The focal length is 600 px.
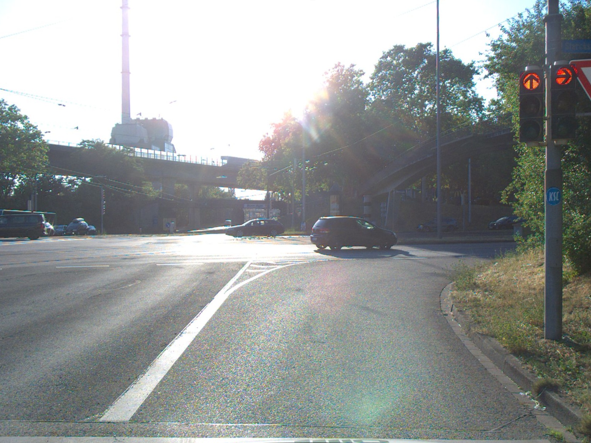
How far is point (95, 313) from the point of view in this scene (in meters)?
9.64

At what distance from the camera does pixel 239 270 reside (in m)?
17.4

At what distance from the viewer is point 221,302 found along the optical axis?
10696 mm

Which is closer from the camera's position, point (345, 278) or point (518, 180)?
point (518, 180)

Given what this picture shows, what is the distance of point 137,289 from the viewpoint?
1282 centimetres

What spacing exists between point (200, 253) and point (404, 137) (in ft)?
186

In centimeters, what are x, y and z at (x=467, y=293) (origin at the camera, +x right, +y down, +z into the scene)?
(319, 127, 1098)

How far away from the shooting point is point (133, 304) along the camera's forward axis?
1085 cm

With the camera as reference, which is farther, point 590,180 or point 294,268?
point 294,268

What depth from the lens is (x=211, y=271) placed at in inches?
654

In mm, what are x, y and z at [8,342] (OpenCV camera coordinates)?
(-3498, 1412, 7368)

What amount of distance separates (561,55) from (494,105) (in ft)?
250

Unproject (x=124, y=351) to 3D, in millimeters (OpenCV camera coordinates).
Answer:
(-1974, 1426, 6939)

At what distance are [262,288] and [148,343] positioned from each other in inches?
218

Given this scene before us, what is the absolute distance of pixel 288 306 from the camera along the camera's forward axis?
10.2 m

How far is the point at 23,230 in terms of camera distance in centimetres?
4802

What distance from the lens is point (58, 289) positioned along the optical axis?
12.8 m

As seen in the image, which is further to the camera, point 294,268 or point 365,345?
point 294,268

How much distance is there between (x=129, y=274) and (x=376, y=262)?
8.10 meters

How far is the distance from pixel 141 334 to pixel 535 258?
1242 cm

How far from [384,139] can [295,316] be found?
217ft

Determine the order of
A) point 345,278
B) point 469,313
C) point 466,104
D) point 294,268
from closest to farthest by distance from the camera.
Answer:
point 469,313 < point 345,278 < point 294,268 < point 466,104

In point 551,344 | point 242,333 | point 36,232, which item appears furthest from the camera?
point 36,232
